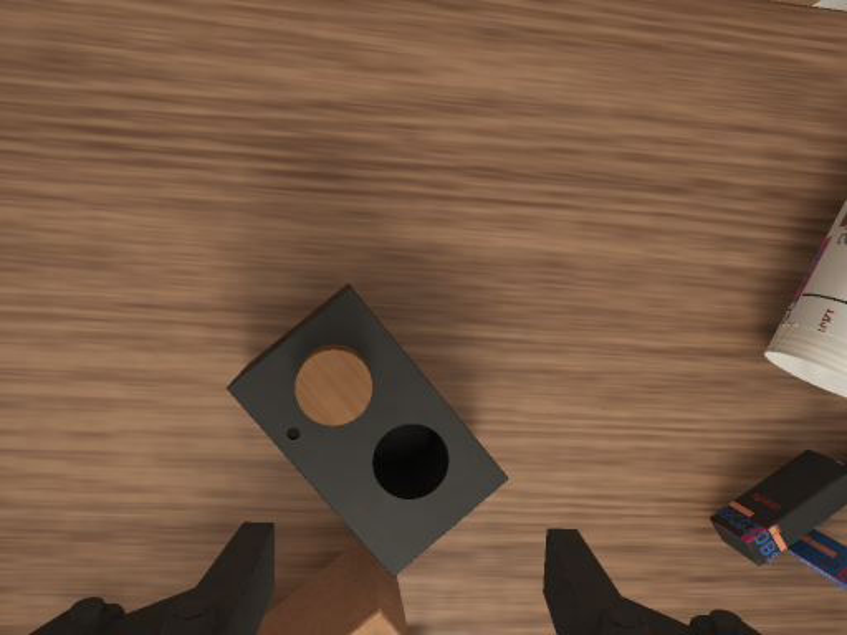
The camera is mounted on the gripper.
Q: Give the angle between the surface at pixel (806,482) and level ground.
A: around 90 degrees
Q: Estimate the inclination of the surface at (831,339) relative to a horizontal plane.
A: around 46 degrees
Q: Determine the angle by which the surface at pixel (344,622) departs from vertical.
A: around 0 degrees
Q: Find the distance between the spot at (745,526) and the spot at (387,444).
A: around 179 millimetres
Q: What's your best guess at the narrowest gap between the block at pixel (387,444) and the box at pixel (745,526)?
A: around 131 millimetres
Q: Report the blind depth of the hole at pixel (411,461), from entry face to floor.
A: around 50 millimetres
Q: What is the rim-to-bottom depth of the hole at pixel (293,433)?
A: around 4 millimetres
